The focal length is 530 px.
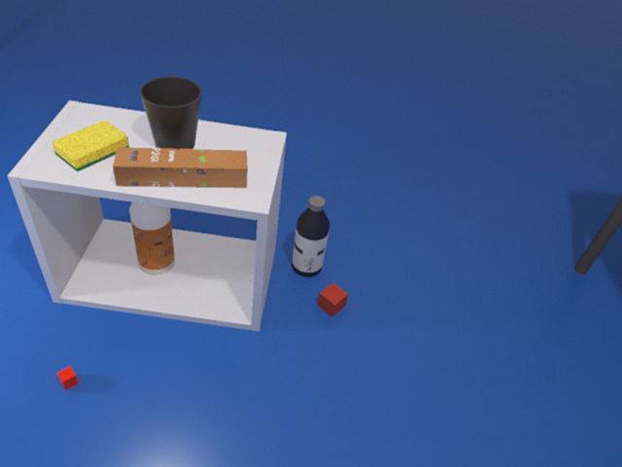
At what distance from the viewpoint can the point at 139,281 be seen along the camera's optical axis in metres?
1.010

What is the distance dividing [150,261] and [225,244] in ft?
0.550

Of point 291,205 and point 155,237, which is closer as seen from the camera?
point 155,237

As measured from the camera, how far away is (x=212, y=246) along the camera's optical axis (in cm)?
109.7

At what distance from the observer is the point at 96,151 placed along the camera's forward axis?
2.623 feet

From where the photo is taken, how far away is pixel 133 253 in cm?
105.9

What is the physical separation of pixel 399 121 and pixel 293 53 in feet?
1.604

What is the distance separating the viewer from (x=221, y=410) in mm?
862

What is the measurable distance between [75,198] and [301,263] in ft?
1.444

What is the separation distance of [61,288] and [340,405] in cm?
54.4

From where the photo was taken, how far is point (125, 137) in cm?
83.0

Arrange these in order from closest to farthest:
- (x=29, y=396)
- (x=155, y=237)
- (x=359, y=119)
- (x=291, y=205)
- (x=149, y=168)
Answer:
(x=149, y=168) < (x=29, y=396) < (x=155, y=237) < (x=291, y=205) < (x=359, y=119)

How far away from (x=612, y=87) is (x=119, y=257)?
5.827 feet

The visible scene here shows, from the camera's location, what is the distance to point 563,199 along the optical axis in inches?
54.14

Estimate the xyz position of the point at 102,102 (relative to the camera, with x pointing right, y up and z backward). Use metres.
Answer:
(-0.573, 0.359, -1.456)

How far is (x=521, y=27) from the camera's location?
2195mm

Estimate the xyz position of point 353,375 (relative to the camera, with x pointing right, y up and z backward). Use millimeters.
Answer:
(75, -250, -935)

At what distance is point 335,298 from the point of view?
100.4 cm

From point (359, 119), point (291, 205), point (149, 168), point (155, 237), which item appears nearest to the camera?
point (149, 168)

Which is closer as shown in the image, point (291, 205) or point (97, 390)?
point (97, 390)

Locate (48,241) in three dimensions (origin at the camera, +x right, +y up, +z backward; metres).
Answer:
(-0.441, -0.014, -0.889)

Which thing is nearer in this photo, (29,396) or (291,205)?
(29,396)

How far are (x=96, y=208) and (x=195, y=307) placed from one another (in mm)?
304
